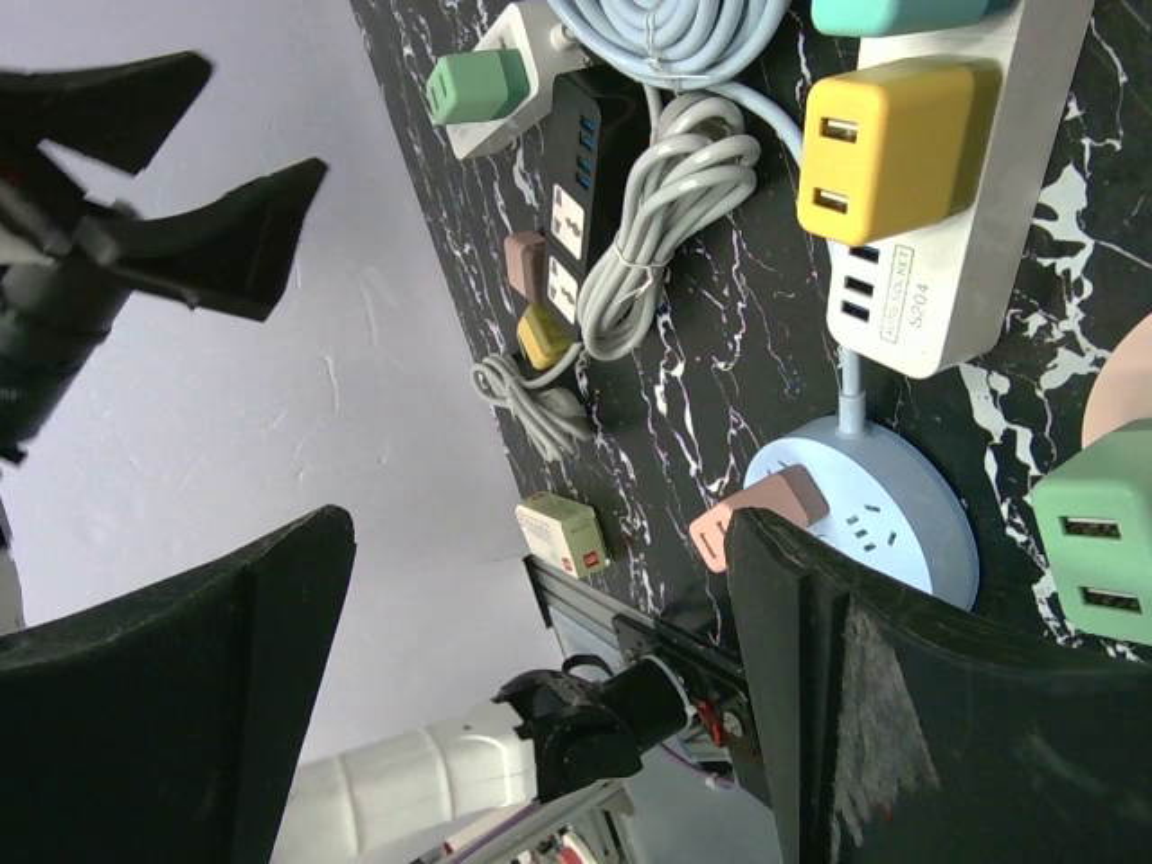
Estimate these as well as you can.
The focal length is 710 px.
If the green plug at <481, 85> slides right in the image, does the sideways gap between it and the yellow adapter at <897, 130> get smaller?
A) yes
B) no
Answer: A) yes
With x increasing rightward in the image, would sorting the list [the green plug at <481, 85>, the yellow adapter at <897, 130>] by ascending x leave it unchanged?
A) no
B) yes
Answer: B) yes
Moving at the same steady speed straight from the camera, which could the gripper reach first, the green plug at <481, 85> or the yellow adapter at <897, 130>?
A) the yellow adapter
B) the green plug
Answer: A) the yellow adapter
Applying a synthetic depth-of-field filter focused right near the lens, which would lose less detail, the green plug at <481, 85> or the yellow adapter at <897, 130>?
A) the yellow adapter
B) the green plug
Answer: A) the yellow adapter
